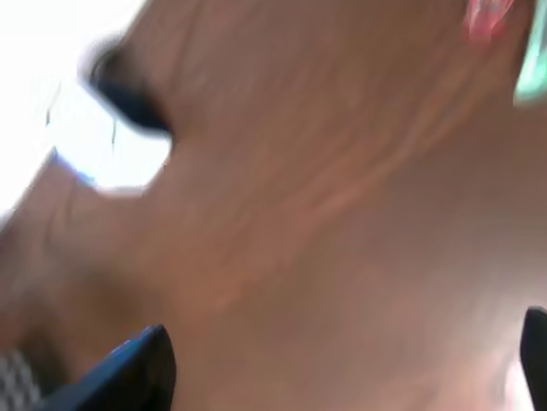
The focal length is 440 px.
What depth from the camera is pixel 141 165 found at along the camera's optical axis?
55.1 centimetres

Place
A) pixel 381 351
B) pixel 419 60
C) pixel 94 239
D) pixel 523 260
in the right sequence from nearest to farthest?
pixel 523 260, pixel 419 60, pixel 381 351, pixel 94 239

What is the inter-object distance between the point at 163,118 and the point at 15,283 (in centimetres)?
49.7

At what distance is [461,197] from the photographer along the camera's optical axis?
1.167 feet

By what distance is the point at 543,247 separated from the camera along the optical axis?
1.059ft

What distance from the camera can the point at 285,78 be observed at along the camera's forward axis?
1.459 ft

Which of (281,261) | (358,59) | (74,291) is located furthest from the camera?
(74,291)

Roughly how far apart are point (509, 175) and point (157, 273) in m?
0.45

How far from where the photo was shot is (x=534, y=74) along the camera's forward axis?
293 mm

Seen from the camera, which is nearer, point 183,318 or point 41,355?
point 183,318

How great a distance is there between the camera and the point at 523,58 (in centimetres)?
31.1

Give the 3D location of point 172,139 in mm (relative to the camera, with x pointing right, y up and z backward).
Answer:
(-120, 80, -556)

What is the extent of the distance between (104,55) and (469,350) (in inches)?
21.78

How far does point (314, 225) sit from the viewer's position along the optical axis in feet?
1.48

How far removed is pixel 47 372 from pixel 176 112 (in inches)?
20.29

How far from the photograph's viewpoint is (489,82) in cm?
32.8

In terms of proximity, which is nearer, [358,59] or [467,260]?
[467,260]

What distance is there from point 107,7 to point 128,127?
0.15 meters

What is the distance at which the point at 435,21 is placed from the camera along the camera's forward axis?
0.35 m

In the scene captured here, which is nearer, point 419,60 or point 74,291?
point 419,60

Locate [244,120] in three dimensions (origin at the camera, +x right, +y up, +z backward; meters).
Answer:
(-0.029, 0.092, -0.485)

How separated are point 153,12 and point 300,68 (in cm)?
22.5

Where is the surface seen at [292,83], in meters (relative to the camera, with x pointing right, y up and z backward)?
(0.020, 0.122, -0.441)
